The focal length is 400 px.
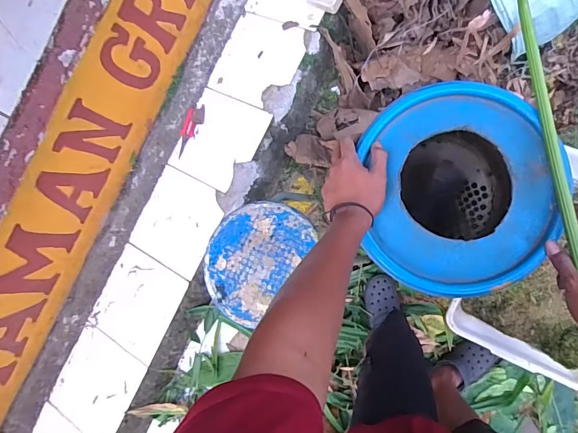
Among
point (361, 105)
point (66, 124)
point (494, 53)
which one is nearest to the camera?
point (494, 53)

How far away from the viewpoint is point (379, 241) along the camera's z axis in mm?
597

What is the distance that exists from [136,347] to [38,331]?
14.62 inches

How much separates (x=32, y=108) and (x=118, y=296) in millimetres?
678

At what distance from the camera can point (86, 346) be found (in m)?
1.530

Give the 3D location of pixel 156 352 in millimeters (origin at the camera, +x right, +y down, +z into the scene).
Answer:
(-442, 455, 1400)

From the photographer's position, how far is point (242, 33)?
4.864ft

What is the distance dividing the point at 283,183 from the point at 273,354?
1221 millimetres

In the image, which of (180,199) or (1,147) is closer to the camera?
(1,147)

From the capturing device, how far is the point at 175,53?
4.783 feet

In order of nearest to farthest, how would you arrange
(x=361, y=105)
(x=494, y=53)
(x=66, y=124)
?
1. (x=494, y=53)
2. (x=66, y=124)
3. (x=361, y=105)

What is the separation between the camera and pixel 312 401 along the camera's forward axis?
0.288 m

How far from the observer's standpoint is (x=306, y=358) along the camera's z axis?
1.055 feet

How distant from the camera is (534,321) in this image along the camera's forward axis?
1224mm

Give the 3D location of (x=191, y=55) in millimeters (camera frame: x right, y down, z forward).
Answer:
(-361, -601, 1504)

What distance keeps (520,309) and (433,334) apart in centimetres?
28.7

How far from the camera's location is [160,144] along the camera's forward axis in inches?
59.33

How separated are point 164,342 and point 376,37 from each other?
1.256 metres

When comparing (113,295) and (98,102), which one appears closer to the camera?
(98,102)

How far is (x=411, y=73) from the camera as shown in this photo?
120.7 cm

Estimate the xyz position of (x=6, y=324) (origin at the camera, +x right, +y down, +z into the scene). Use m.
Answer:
(-0.911, 0.350, 1.386)

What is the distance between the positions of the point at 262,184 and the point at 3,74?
0.842 m

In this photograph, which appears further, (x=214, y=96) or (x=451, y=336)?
(x=214, y=96)
